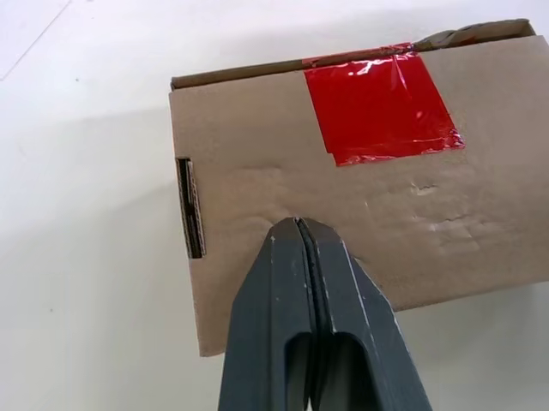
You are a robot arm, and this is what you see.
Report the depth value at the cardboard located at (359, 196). 10.6 cm
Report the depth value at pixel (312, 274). 6.9 cm
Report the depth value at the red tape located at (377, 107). 11.8 cm
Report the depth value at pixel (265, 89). 11.9 cm
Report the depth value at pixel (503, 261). 9.7 cm
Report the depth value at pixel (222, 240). 10.2 cm
